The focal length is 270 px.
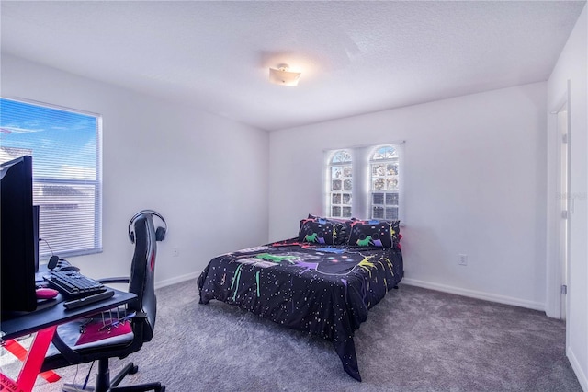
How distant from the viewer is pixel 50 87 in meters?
2.66

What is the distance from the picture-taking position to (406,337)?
233 cm

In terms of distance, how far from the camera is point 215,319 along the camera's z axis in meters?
2.65

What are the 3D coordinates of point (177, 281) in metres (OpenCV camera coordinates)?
(-1.57, 1.15, 3.70)

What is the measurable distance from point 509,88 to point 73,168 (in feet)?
15.6

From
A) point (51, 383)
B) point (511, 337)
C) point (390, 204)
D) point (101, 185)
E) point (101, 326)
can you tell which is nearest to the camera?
point (101, 326)

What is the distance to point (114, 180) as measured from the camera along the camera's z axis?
10.2 ft

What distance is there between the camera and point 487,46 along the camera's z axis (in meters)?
2.24

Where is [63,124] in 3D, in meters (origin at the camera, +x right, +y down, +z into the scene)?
(-2.31, -0.72, 2.75)

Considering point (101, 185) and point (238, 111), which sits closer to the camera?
point (101, 185)

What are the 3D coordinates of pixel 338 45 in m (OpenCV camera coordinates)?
(0.37, -1.23, 2.24)

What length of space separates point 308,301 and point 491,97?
3092 mm

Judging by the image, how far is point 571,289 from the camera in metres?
1.96

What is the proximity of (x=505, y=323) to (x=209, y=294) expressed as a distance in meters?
2.90

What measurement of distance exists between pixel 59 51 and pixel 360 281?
3.26 metres

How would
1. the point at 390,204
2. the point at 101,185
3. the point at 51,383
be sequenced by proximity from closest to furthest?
the point at 51,383 < the point at 101,185 < the point at 390,204

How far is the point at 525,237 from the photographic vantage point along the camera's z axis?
9.75 ft

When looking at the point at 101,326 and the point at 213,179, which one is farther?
the point at 213,179

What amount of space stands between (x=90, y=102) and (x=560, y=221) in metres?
4.94

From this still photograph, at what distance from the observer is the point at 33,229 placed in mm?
1003

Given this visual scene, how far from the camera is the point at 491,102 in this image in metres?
3.15

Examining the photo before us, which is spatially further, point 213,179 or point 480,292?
point 213,179

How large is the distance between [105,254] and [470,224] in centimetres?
422
